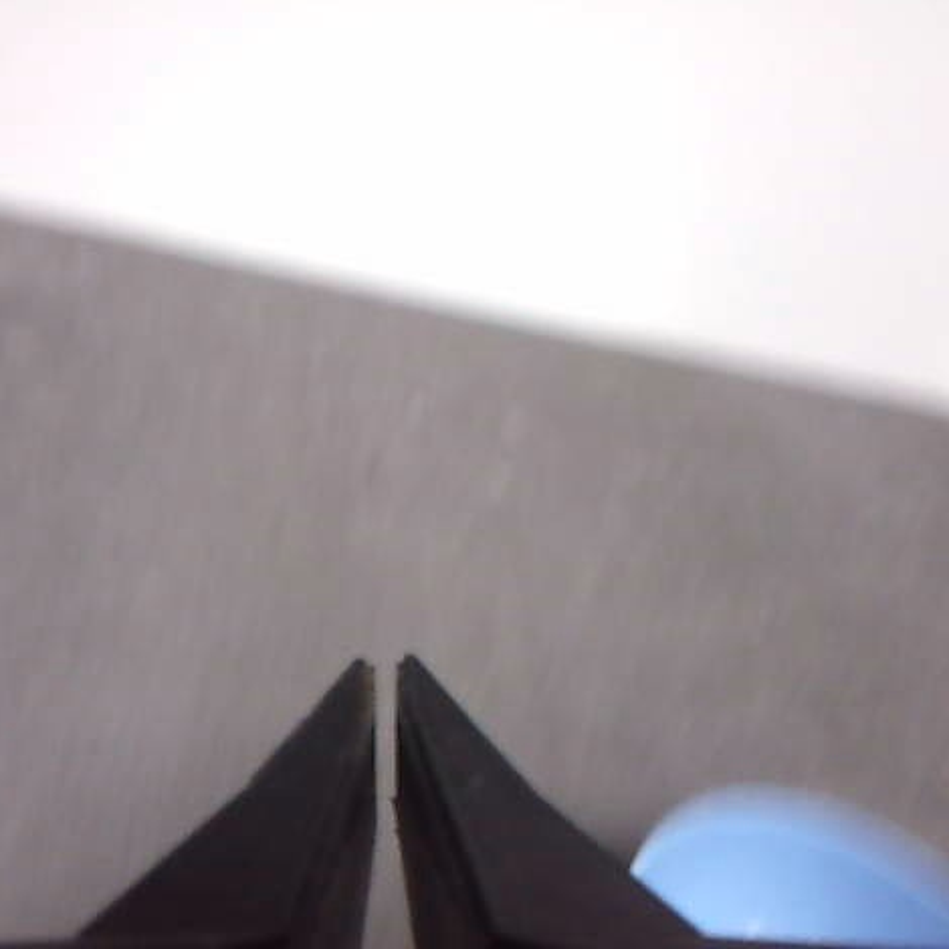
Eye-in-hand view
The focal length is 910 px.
What distance along the pointing axis separates the jaws from the blue bowl at pixel x=816, y=877? Report lengths in cm. No need to be exact. Format: JSON
=> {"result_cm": 13}
What lateral offset separates the blue bowl at pixel x=816, y=877 from the gripper's fingertips? Report lengths in cm. No need to be exact. Format: JSON Use signs: + is right.
=> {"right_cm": 14}
In the wrist camera, up or down from the end effector centerline, how far is the blue bowl at pixel x=816, y=877? Report lengths in cm. No need to be exact. Format: JSON Positive means up.
=> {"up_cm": -16}
